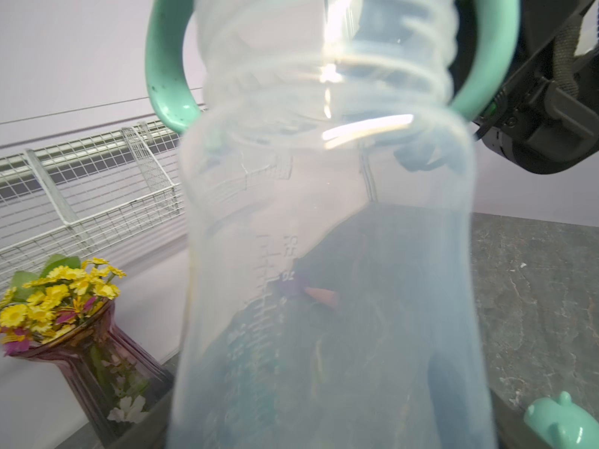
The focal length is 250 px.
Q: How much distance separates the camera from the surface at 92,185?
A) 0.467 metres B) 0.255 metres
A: A) 0.467 metres
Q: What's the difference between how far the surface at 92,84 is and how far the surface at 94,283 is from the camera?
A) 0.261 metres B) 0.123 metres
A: B) 0.123 metres
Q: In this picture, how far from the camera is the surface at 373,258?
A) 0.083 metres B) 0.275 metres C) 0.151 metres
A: A) 0.083 metres
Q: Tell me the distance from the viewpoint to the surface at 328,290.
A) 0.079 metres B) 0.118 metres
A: A) 0.079 metres
